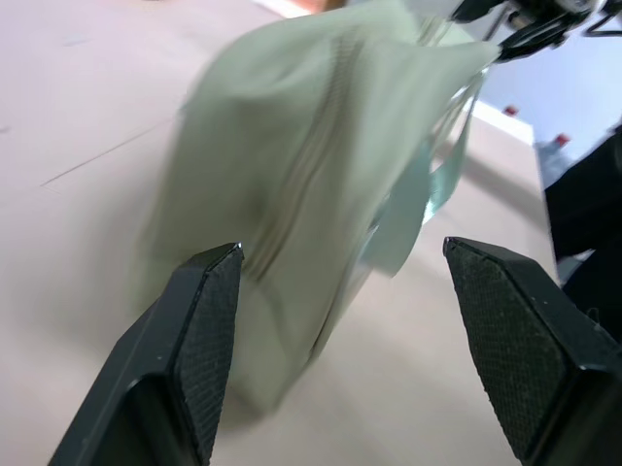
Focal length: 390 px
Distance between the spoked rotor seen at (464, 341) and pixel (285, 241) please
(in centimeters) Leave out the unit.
not in view
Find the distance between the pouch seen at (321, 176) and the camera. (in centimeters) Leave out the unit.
10.4
